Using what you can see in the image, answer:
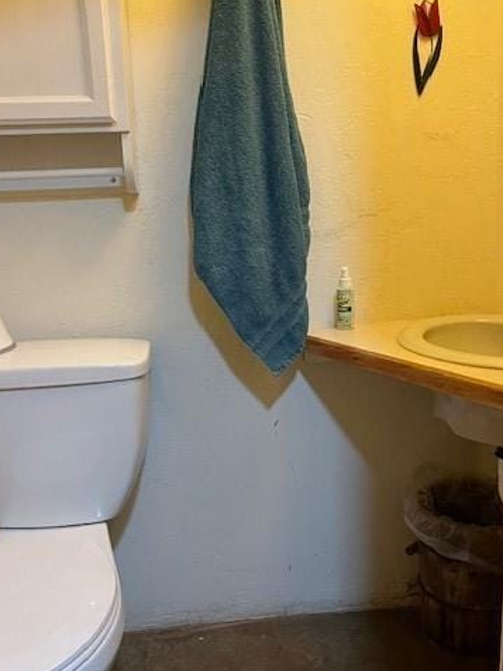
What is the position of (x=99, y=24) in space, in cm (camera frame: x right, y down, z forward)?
(-30, -62, 117)

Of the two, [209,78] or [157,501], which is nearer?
[209,78]

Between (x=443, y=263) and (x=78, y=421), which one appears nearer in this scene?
(x=78, y=421)

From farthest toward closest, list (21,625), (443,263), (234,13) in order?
1. (443,263)
2. (234,13)
3. (21,625)

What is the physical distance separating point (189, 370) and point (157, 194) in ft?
1.44

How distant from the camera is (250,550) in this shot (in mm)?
1630

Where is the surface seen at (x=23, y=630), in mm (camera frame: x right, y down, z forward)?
(-386, 500, 1011)

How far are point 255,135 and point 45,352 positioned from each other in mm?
668

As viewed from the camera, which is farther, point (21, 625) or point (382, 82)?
point (382, 82)

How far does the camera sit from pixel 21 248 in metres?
1.40

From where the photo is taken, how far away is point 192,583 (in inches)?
64.3

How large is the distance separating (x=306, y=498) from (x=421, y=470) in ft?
1.10

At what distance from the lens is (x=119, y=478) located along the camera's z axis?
4.45 ft

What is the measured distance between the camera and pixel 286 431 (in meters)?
1.57

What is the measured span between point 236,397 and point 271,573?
53 cm

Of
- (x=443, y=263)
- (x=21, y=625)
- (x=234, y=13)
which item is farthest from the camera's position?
(x=443, y=263)

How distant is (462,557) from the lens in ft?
4.74

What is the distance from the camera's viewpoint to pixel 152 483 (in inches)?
61.4

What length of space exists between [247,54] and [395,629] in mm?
1512

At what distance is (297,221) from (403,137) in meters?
0.38

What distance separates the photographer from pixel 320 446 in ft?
5.24

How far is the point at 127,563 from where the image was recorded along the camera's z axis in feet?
5.26

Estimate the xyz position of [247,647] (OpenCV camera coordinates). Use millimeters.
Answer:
(-11, 831, 1582)
